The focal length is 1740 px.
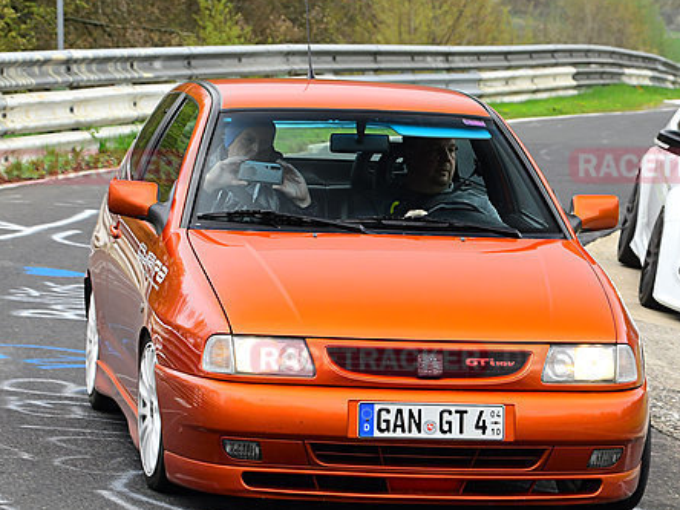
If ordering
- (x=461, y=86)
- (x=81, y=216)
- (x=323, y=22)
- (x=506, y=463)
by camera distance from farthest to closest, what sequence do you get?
1. (x=323, y=22)
2. (x=461, y=86)
3. (x=81, y=216)
4. (x=506, y=463)

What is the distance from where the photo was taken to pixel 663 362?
928 centimetres

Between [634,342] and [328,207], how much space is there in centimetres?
149

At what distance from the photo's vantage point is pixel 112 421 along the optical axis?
285 inches

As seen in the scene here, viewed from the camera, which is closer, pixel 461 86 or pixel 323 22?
pixel 461 86

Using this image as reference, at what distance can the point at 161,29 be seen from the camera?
1346 inches

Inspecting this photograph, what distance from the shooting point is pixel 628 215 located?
1349cm

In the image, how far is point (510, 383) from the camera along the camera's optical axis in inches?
220

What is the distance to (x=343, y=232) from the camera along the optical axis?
21.2 feet

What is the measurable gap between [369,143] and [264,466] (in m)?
1.92

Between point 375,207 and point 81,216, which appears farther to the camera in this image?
point 81,216

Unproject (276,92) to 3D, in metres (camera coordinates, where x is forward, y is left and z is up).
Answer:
(7.19, 0.26, 0.67)

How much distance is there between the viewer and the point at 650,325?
10565 millimetres

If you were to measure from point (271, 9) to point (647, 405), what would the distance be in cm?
3438

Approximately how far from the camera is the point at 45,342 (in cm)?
894

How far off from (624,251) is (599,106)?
2082cm

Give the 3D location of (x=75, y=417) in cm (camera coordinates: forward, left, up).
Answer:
(728, 110, -67)

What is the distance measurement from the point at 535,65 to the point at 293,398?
28771 mm

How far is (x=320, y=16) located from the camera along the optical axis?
40616 millimetres

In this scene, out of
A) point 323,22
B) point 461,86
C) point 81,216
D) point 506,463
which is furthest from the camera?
point 323,22

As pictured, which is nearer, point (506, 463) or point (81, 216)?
point (506, 463)

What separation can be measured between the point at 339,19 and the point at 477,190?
1374 inches

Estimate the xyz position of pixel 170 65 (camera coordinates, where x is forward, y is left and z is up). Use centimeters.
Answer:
(2061, 200, 225)
